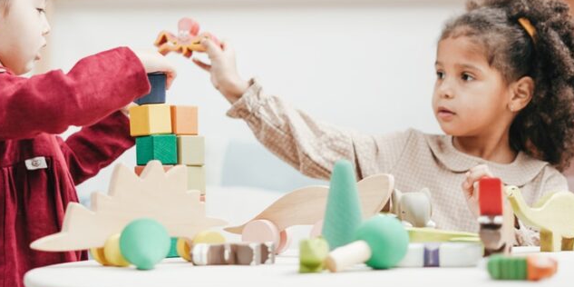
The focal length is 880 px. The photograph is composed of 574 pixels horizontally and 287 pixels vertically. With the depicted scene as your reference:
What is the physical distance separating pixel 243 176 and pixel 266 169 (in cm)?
6

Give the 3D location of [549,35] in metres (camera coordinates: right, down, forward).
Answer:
(0.43, -0.17, 1.48)

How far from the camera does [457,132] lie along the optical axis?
1451 mm

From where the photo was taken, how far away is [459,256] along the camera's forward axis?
0.74 m

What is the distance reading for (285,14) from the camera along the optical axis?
226 cm

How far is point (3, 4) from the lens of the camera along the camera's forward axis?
961 millimetres

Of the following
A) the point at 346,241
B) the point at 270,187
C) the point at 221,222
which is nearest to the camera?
the point at 346,241

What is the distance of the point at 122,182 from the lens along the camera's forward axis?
78cm

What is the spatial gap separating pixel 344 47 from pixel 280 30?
0.17 metres

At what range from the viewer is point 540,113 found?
150 centimetres

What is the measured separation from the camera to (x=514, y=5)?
4.96 ft

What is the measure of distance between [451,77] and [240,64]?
0.91 m

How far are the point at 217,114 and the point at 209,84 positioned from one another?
0.27 ft

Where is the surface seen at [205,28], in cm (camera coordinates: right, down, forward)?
(-21, -29, 226)

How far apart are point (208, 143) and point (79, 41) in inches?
17.4

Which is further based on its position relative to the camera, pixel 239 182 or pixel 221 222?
pixel 239 182

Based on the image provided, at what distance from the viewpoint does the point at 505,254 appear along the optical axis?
0.77m

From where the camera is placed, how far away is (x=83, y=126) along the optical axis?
97 centimetres

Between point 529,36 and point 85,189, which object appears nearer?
point 529,36

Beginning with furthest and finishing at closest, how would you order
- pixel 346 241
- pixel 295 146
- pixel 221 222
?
pixel 295 146, pixel 221 222, pixel 346 241

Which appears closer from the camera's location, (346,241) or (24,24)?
(346,241)

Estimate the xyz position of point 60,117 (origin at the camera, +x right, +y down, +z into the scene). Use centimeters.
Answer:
(-21, -2, 81)

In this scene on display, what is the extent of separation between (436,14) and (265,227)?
1.43 m
